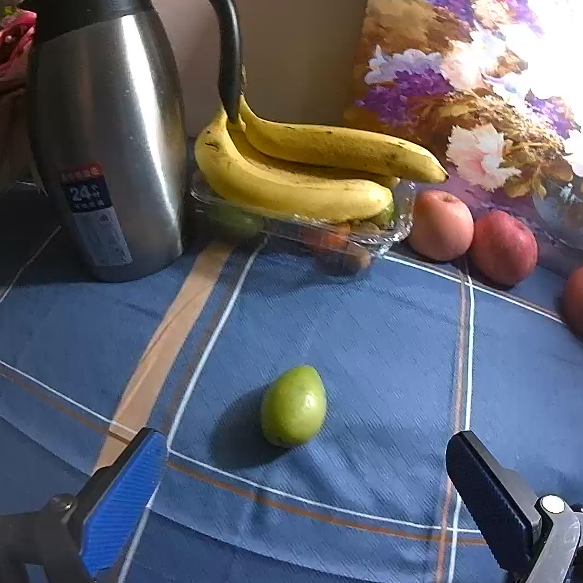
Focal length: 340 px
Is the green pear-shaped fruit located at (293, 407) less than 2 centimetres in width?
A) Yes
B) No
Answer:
B)
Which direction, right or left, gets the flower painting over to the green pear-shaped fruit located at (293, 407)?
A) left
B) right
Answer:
A)
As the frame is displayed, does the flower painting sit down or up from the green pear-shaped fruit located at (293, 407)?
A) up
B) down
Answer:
A)
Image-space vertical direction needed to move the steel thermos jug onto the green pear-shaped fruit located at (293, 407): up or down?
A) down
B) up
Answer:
A)
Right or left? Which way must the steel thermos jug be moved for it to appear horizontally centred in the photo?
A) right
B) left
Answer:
A)
